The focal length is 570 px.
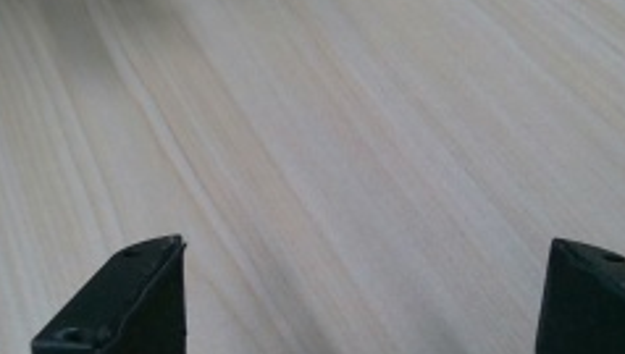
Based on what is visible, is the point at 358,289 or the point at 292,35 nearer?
the point at 358,289

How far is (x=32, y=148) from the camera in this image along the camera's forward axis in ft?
0.591

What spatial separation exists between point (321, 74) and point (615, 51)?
3.40 inches

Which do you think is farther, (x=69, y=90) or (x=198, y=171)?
(x=69, y=90)

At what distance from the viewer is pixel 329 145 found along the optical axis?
0.542 ft

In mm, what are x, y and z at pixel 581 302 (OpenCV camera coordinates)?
(40, 19, 84)

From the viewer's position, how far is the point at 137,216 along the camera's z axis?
0.160 m

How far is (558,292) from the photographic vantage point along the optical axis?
0.091 meters

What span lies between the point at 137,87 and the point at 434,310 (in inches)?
4.69

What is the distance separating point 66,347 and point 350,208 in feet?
0.320

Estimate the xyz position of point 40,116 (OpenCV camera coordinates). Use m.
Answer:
(-0.089, -0.020, 0.188)

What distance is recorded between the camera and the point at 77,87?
19.3cm

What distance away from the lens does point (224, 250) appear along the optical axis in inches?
5.91

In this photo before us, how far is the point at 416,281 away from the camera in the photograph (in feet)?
0.453

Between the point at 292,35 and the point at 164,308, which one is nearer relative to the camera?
the point at 164,308

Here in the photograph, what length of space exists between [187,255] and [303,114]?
5.5cm

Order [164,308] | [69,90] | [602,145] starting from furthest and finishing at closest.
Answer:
[69,90]
[602,145]
[164,308]

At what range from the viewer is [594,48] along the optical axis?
0.172 m

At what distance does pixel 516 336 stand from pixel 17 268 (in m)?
0.132

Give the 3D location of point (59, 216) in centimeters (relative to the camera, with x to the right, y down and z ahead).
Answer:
(-7.3, 1.2, 16.4)

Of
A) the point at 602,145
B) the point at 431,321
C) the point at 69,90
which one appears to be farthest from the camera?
the point at 69,90

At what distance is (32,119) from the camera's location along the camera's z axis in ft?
0.614
